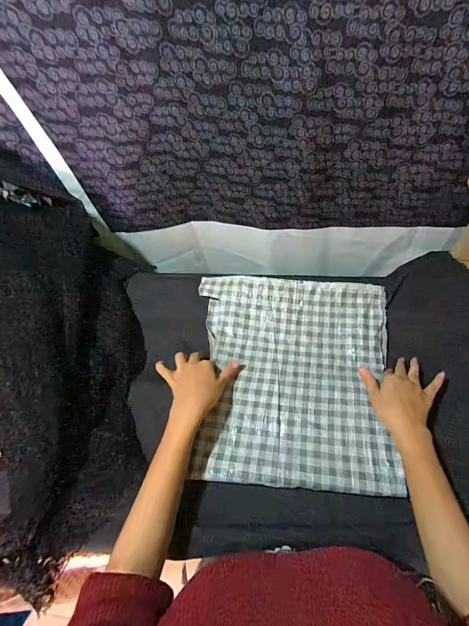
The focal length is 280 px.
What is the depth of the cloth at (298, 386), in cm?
49.5
